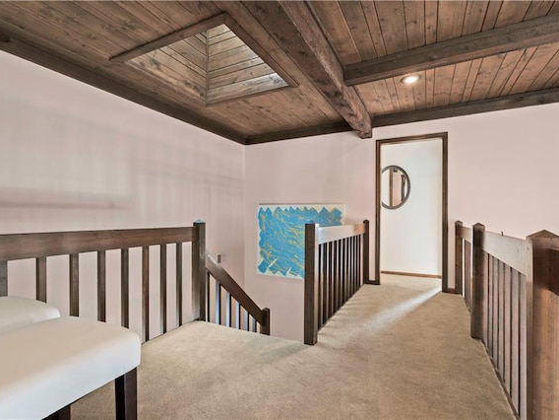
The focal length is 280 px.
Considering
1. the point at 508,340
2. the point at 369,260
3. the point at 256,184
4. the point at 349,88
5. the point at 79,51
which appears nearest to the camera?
the point at 508,340

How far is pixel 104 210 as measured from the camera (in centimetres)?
274

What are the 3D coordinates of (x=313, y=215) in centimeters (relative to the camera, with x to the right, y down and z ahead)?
(50, 8, 429)

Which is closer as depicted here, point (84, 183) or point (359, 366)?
point (359, 366)

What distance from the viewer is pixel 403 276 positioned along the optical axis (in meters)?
4.59

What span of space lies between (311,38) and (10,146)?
2360mm

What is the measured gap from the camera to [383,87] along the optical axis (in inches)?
117

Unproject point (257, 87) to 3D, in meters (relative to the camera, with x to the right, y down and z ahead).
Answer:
(-0.24, -1.31, 3.04)

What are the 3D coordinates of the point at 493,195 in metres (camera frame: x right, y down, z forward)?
(2.43, -0.16, 3.33)

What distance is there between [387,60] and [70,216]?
10.1 feet

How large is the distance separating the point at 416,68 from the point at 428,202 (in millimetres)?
2883

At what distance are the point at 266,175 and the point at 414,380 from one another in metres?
3.57

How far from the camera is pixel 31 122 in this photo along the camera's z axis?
222 centimetres

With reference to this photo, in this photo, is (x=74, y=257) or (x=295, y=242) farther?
(x=295, y=242)

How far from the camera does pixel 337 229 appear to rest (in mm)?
2656

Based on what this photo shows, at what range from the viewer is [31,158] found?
2.22 meters

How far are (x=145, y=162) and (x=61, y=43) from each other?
1244mm

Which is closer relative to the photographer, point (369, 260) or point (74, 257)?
point (74, 257)

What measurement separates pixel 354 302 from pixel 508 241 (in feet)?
6.33

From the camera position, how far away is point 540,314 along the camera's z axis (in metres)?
0.99

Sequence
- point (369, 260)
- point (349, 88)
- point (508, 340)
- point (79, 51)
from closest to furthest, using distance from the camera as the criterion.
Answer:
point (508, 340) → point (79, 51) → point (349, 88) → point (369, 260)

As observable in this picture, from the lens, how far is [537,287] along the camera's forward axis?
100 cm

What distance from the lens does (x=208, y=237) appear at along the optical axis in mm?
4110
